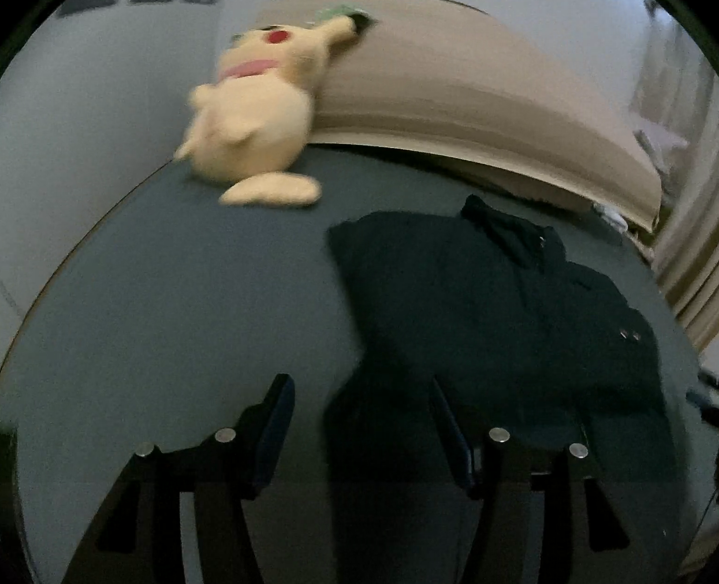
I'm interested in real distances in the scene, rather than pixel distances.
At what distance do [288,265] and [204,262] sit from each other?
0.293ft

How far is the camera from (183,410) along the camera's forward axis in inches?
6.43

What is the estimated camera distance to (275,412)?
0.092 metres

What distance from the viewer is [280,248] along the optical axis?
295 millimetres

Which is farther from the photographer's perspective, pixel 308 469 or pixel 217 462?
pixel 308 469

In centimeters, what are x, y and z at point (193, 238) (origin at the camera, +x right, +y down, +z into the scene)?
(-18.8, -6.3, 28.3)

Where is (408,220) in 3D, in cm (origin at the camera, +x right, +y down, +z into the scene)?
(5.9, -8.6, 33.4)

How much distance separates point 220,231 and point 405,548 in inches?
13.51

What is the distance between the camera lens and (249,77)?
302 millimetres

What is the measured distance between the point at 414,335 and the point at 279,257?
157 millimetres

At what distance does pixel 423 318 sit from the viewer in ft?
0.778

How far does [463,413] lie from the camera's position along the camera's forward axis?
3.39 inches

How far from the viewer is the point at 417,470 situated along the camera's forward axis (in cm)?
15.7

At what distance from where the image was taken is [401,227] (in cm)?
32.1

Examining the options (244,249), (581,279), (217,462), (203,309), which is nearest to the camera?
(217,462)

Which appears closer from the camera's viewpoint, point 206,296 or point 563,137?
point 206,296

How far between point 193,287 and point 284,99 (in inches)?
10.27

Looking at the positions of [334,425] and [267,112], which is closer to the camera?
[334,425]

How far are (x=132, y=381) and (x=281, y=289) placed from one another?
0.518 ft

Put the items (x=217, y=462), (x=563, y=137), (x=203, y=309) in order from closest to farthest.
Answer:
(x=217, y=462), (x=203, y=309), (x=563, y=137)

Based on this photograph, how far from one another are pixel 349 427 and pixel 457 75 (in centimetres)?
58.3

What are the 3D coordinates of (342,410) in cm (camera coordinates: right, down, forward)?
(-1.2, 8.2, 18.8)

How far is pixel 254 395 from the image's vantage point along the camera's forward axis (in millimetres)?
184
